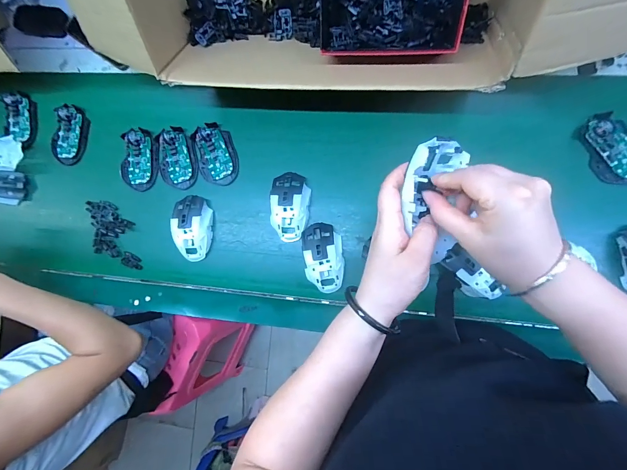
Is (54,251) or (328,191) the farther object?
(54,251)

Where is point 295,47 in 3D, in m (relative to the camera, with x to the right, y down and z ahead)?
(-0.030, -0.313, 0.520)

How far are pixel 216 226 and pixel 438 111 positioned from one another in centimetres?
43.1

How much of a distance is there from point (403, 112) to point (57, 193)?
2.255ft

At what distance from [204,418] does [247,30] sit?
1.467 metres

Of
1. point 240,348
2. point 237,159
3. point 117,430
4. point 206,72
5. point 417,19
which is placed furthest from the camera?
point 117,430

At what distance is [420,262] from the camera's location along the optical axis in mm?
261

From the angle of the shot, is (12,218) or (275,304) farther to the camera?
(12,218)

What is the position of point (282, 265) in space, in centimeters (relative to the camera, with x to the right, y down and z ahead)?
(-5.5, 5.4, 55.3)

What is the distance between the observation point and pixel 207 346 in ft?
3.026

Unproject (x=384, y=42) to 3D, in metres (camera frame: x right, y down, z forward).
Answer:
(0.106, -0.285, 0.461)

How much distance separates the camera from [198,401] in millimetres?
1354

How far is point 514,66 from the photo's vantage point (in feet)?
1.274

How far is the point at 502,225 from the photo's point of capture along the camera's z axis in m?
0.222

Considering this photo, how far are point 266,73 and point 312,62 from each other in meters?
0.076

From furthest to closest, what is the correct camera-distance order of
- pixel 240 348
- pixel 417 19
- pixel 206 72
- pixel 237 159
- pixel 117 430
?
pixel 117 430 → pixel 240 348 → pixel 237 159 → pixel 206 72 → pixel 417 19

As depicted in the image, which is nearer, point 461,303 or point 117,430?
point 461,303

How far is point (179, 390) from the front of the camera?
85.6 centimetres

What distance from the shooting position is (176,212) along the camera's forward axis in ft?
1.812

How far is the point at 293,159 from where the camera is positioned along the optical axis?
55.7 cm

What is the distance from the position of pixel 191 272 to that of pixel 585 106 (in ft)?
2.340

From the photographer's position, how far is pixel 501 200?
21.8 centimetres

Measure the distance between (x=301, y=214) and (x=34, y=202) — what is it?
0.555 m
